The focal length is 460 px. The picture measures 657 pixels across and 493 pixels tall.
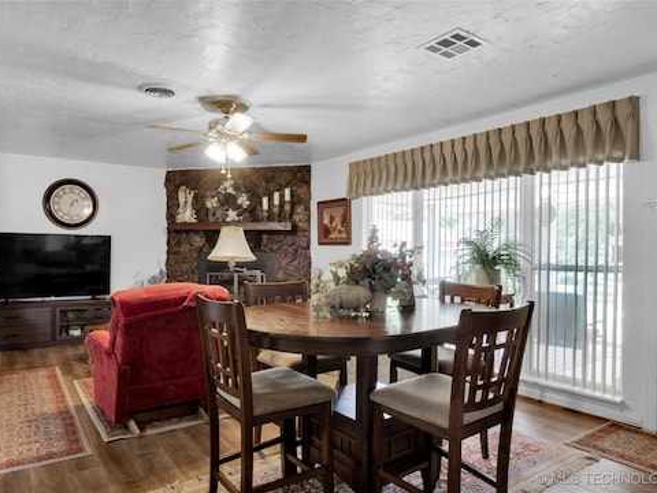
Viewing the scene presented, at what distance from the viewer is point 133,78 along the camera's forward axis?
310 cm

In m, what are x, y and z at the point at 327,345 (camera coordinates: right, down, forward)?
(0.00, 0.40, 1.85)

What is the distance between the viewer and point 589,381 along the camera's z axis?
11.8ft

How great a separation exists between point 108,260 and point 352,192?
3348mm

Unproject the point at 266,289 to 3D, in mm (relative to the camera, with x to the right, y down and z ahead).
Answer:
(-444, 305, 3249)

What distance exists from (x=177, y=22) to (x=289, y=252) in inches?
163

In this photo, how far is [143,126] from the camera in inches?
172

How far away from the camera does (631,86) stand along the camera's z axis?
10.8 ft

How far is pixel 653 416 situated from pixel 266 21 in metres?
3.49

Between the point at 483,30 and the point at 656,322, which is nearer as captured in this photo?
the point at 483,30

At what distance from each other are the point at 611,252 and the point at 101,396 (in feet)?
12.6

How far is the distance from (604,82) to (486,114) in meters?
0.90

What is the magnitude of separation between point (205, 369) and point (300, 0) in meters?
1.79

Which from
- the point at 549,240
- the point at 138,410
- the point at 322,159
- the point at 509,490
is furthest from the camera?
the point at 322,159

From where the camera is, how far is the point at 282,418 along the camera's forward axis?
202 centimetres

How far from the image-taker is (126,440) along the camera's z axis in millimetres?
2895

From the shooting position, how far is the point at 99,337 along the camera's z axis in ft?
10.8

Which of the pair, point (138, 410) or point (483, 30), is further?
point (138, 410)

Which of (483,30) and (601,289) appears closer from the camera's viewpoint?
(483,30)

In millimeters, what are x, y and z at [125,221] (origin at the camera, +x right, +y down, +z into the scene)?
(-2846, -354, 6330)

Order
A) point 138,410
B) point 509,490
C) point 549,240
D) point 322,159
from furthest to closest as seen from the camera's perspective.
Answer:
point 322,159
point 549,240
point 138,410
point 509,490

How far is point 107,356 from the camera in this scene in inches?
122

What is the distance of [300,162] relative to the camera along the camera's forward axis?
6.08 metres
